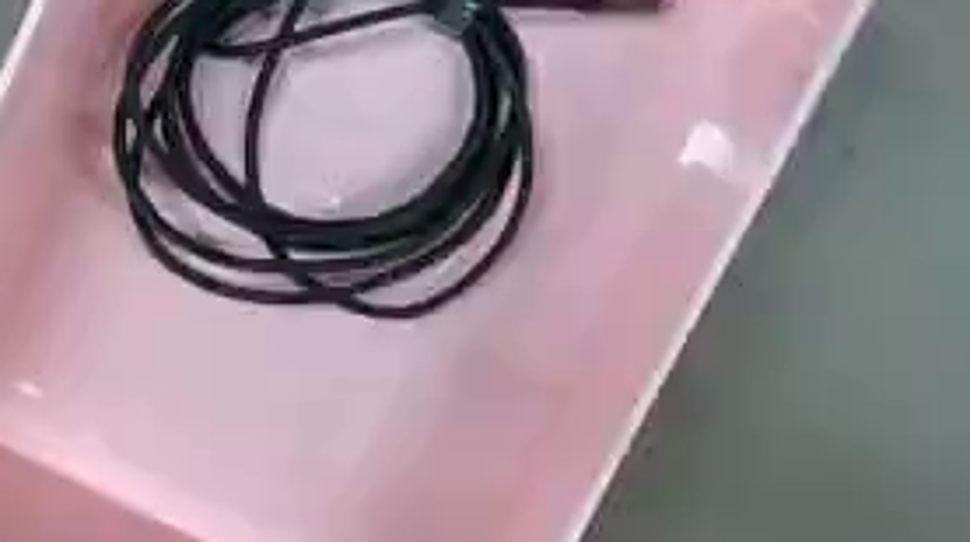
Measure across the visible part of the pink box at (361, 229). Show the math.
True size: about 24.3 cm
Edges: (12, 55), (661, 379)
Size in the image = sqrt((661 - 12)^2 + (379 - 55)^2) = 725 px
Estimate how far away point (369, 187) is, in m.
0.545
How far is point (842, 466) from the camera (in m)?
0.551
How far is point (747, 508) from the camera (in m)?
0.555
